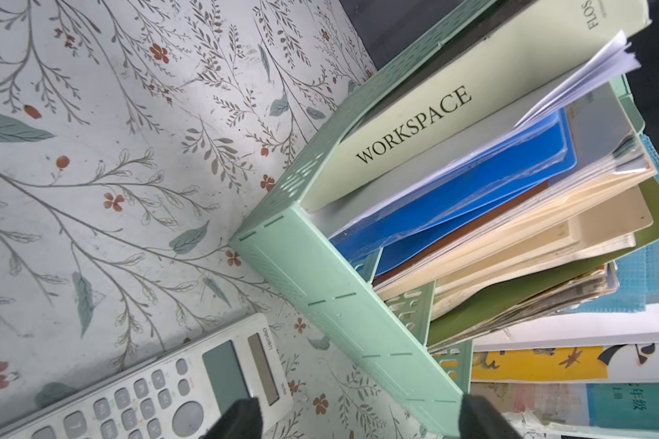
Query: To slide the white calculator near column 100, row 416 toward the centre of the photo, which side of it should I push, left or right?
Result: left
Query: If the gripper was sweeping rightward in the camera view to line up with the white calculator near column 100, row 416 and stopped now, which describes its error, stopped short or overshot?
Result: overshot
